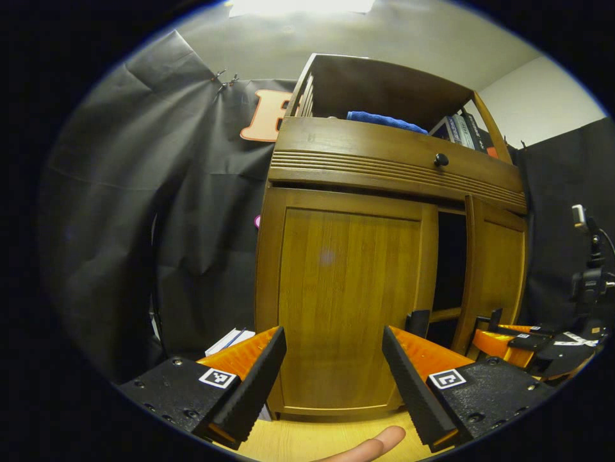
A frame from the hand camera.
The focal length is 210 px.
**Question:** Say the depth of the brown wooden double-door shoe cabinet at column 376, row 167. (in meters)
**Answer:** About 0.282 m

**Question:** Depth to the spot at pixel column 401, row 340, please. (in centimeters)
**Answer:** About 11.1 cm

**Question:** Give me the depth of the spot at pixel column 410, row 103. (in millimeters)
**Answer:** About 534 mm

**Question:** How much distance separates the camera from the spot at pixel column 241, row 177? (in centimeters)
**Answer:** About 66.6 cm

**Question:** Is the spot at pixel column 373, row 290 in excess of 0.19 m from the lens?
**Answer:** Yes

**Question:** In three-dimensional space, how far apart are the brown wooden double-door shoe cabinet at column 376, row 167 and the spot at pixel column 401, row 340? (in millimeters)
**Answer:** About 263 mm

